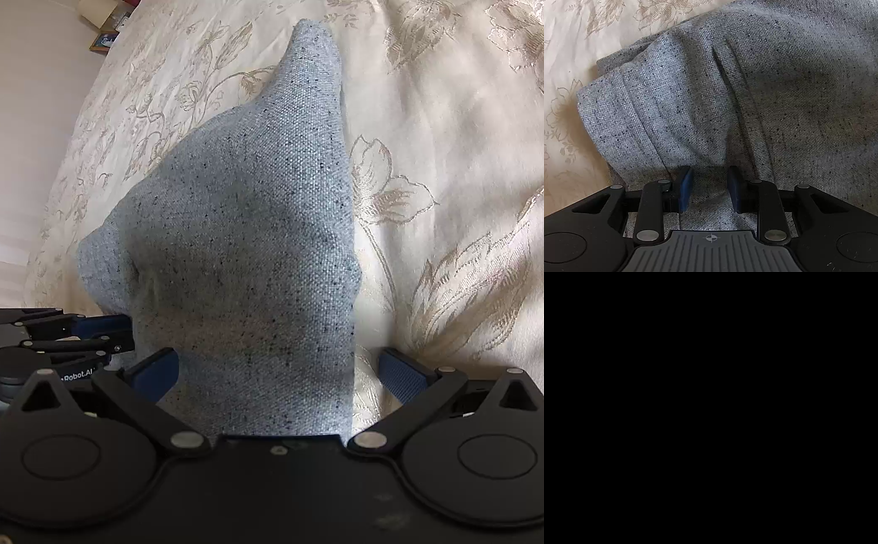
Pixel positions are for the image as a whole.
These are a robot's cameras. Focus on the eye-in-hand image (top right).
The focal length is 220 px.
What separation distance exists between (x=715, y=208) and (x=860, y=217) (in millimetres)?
103

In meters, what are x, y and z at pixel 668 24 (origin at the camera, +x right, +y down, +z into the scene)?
(-0.040, -0.104, 0.181)

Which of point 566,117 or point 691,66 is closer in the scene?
point 691,66

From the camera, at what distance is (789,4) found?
5.75 inches

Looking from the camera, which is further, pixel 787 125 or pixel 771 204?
pixel 787 125

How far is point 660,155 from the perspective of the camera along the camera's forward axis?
0.163m

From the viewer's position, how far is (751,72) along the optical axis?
5.84 inches

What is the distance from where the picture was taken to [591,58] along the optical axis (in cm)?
19.4

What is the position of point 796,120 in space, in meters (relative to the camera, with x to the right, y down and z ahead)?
(0.062, -0.011, 0.150)

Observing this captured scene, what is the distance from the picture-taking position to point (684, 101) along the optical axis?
6.33 inches

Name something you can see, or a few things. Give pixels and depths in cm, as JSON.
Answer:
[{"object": "floral bedspread", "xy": [553, 15], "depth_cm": 21.5}, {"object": "grey pants", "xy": [771, 79], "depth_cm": 14.8}]

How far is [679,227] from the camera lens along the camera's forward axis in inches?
5.90

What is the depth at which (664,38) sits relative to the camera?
6.01 inches

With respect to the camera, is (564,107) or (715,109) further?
(564,107)

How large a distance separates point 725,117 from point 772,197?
82mm

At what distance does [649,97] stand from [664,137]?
33mm

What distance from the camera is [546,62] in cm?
20.8

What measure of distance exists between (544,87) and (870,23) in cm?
36.2
